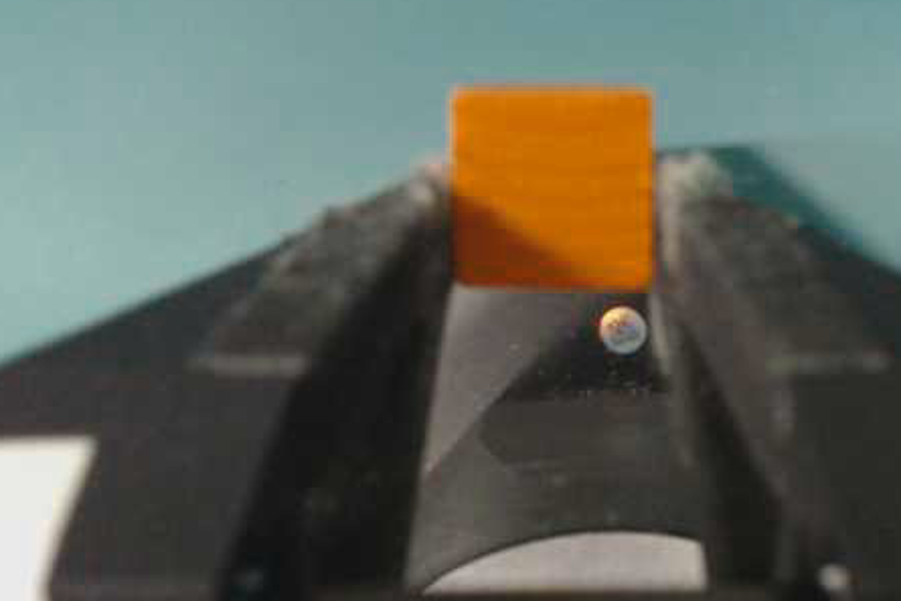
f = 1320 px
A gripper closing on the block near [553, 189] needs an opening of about 2 cm.
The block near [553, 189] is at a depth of 15 cm.
